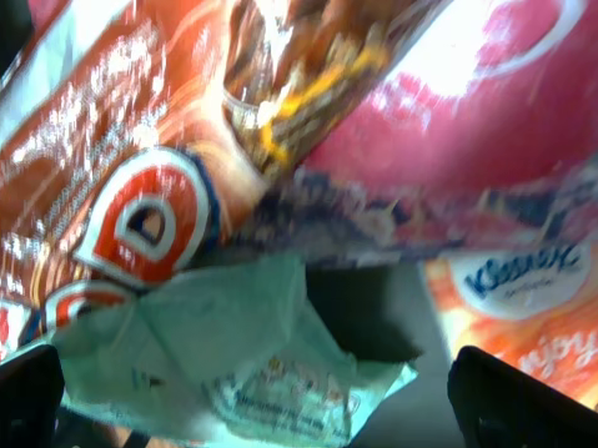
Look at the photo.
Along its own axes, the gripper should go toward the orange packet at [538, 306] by 8.1 cm right and 0.2 cm up.
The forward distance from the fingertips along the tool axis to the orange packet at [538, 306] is 2.1 cm.
